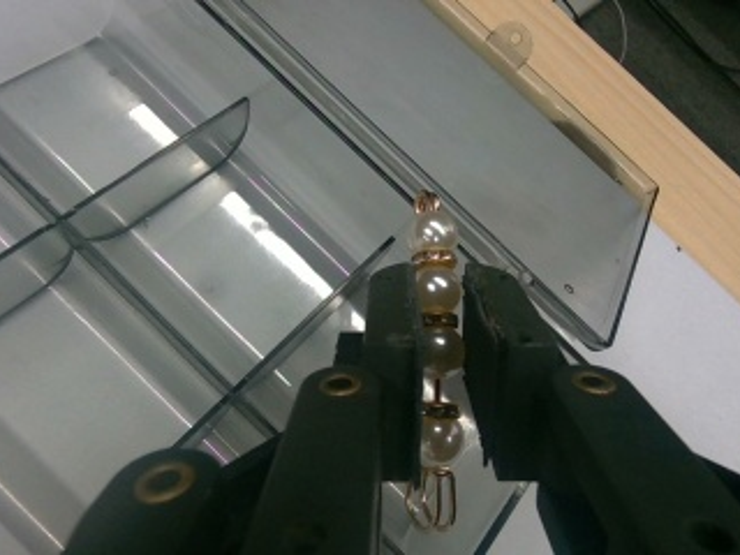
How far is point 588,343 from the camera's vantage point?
0.420 feet

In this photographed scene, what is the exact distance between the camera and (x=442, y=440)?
95mm

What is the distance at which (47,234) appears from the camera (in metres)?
0.12

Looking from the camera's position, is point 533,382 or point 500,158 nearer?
point 533,382

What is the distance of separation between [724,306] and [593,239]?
0.263ft

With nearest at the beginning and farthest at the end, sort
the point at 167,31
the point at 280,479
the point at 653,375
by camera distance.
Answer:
the point at 280,479 < the point at 167,31 < the point at 653,375

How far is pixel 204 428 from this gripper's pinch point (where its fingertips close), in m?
0.07

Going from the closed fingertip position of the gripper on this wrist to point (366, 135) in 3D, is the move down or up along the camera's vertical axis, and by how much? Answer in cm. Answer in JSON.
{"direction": "up", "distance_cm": 4.4}

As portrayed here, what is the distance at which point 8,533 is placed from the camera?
0.394ft

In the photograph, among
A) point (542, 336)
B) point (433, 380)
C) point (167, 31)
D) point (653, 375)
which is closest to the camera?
point (542, 336)

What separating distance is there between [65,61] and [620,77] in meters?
0.26

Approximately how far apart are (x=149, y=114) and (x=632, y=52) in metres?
1.42

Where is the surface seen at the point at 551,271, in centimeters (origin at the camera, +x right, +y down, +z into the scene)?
(5.1, -0.2, 13.8)

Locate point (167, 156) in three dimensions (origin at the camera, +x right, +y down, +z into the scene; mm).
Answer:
(-54, -33, 137)

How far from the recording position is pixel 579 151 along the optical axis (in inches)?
8.03

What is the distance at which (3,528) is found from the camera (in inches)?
4.74

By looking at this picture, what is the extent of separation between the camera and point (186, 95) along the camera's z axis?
0.545 ft

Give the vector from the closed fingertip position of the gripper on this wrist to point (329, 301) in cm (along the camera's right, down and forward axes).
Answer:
(-2.5, 0.0, 2.5)

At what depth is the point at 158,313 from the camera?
0.14 m

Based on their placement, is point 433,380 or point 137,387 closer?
point 433,380

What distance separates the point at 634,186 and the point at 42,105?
0.703 ft

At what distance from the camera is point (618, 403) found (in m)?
0.06

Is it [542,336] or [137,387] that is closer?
[542,336]

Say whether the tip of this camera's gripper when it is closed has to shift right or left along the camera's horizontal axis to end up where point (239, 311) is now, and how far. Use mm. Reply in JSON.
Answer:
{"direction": "left", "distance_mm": 52}

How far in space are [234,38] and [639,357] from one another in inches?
6.67

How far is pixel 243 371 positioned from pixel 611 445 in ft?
0.35

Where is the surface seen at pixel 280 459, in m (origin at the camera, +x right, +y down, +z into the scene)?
(-0.010, 0.021, 0.058)
